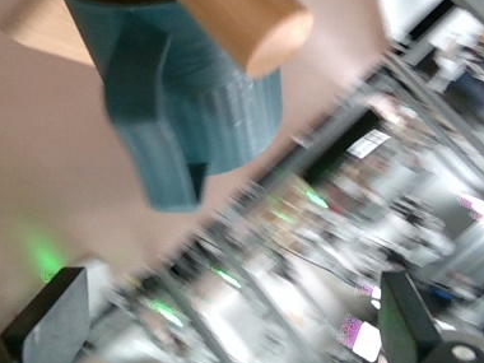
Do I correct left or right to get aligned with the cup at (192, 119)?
Easy: left.
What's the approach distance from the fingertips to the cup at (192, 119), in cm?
Something like 2.5 centimetres.
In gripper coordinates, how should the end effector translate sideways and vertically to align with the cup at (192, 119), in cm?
Move the gripper 1.7 centimetres to the left and 5.7 centimetres up.
